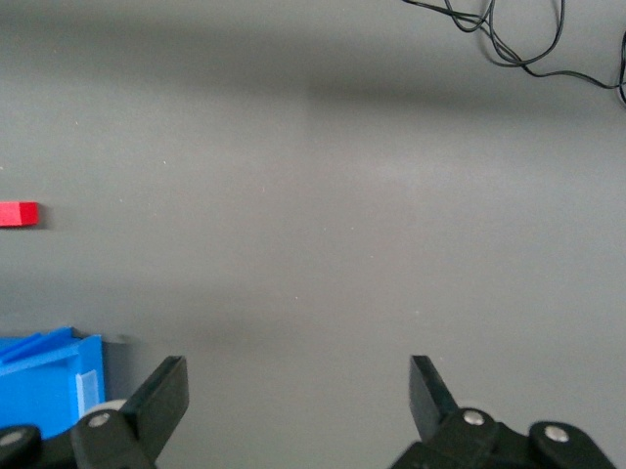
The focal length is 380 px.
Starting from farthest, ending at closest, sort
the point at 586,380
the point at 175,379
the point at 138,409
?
1. the point at 586,380
2. the point at 175,379
3. the point at 138,409

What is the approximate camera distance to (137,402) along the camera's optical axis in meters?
0.117

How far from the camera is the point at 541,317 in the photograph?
59.1 centimetres

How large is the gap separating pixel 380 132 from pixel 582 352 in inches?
18.58

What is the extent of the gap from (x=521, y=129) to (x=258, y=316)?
49.5 cm

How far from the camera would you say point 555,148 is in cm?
56.7

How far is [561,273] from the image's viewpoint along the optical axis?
0.584m

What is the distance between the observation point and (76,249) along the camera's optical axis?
1.963 feet

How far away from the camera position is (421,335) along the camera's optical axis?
59.8 cm

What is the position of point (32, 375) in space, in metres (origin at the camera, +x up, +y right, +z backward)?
(-0.223, -0.451, -0.598)

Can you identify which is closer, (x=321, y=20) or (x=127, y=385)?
(x=321, y=20)

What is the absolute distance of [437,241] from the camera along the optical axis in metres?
0.584

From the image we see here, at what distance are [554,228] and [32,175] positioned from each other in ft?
2.679

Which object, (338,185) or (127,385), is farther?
(127,385)

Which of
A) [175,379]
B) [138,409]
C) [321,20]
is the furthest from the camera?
[321,20]

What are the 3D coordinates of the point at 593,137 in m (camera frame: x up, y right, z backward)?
(0.149, 0.419, -0.565)

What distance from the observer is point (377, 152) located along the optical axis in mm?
574

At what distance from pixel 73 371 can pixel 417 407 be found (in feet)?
1.890

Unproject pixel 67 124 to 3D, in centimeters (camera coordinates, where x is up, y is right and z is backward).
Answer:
(17.3, -38.4, -58.1)

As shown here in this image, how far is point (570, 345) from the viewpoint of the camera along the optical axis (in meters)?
0.594

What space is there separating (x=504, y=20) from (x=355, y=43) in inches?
8.68

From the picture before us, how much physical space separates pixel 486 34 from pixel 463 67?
0.058 meters

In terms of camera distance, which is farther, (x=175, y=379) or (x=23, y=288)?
(x=23, y=288)
